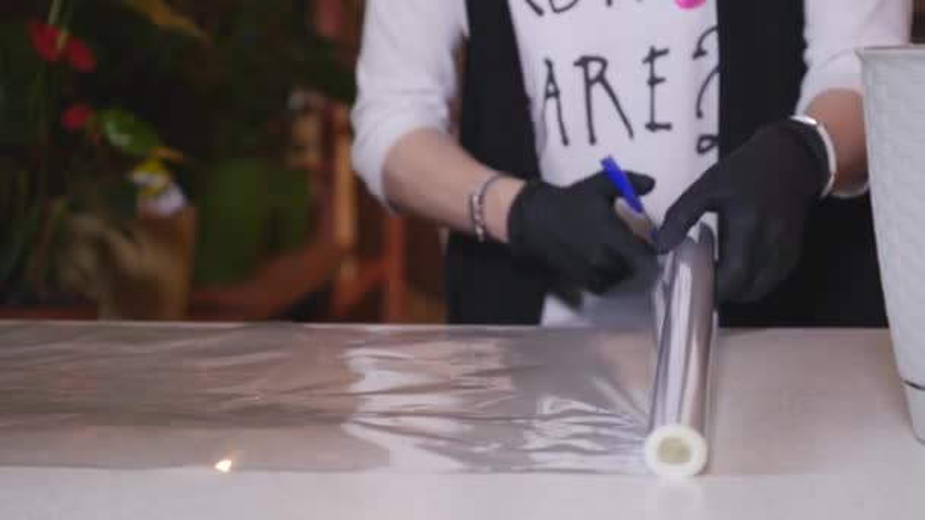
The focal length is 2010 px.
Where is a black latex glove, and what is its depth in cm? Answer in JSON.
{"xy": [755, 207], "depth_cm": 209.3}
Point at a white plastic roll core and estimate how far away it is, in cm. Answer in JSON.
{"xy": [676, 452], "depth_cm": 165.2}
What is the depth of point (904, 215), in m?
1.704
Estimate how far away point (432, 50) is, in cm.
274.6
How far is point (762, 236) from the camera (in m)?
2.109
